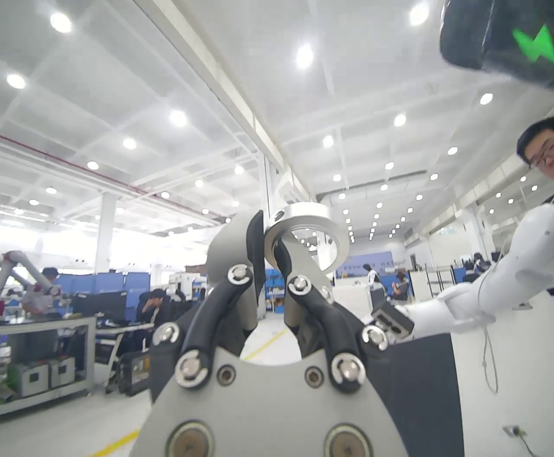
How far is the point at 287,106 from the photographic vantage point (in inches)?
198.66

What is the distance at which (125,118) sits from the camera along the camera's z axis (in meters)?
5.005

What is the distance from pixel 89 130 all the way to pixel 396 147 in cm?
871.4

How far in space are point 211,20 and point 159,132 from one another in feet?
9.958

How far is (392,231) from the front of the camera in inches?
327.55

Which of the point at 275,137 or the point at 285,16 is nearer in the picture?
the point at 285,16

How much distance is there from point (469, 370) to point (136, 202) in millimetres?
9912

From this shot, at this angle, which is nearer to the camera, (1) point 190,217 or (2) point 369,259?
(2) point 369,259

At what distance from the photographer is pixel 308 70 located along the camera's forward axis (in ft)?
14.028

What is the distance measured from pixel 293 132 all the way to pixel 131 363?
5.967 m

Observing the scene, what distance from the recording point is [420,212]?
321.43 inches

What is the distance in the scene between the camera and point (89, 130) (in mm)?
5201

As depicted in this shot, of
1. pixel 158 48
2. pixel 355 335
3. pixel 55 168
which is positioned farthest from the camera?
pixel 55 168

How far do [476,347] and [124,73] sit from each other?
7.808m

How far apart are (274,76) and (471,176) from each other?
24.684 ft

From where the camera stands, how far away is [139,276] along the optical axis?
20.444 feet

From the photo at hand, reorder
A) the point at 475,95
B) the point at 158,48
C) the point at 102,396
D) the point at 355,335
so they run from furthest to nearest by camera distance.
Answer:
the point at 475,95 > the point at 158,48 > the point at 102,396 > the point at 355,335

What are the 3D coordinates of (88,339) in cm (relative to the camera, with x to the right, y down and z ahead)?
(-215.7, 129.6, 231.4)

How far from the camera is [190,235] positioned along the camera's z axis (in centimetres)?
881.1

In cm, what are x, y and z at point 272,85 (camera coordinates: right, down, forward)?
(4.4, -328.3, 458.6)

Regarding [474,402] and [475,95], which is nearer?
[474,402]

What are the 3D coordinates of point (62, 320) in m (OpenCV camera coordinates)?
(-2.328, 1.005, 2.155)

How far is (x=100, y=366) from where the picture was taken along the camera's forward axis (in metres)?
2.524
